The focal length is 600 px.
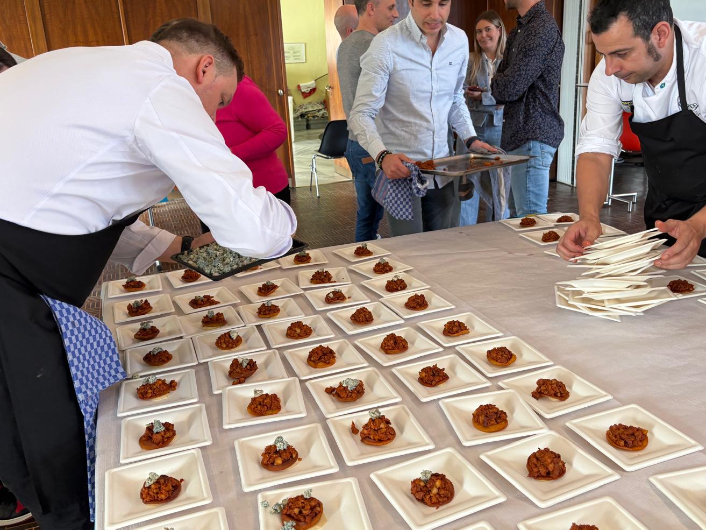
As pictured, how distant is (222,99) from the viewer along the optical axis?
159cm

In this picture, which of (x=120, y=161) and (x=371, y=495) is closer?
(x=371, y=495)

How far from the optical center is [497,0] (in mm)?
6810

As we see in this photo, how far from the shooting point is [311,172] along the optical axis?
7.36 m

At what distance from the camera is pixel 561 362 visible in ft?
4.77

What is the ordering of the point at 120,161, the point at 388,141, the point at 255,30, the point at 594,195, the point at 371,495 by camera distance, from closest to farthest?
the point at 371,495, the point at 120,161, the point at 594,195, the point at 388,141, the point at 255,30

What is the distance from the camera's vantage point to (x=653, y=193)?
2217 millimetres

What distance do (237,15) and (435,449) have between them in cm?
651

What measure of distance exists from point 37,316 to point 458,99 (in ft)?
7.78

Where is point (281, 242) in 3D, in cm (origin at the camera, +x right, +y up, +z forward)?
(-17, 5, 144)

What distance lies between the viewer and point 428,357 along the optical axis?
1514 mm

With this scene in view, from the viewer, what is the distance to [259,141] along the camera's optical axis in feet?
10.0

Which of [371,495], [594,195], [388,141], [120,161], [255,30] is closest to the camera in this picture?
[371,495]

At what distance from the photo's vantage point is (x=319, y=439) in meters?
1.18

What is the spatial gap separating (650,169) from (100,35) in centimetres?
598

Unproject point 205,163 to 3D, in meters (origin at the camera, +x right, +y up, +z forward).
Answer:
(-0.32, 0.22, 1.27)

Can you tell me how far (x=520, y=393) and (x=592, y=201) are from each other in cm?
107

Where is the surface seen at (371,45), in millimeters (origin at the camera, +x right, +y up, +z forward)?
(87, 1043, 2810)

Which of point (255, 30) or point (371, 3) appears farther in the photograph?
point (255, 30)

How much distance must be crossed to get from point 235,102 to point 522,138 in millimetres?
1520

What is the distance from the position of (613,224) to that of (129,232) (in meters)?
3.99

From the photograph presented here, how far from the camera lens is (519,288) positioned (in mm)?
1898

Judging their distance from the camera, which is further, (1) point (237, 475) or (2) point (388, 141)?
(2) point (388, 141)
